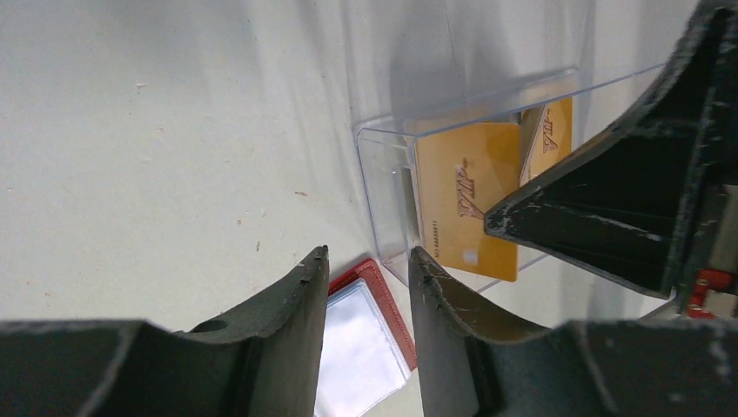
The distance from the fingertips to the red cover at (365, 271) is 0.092 m.
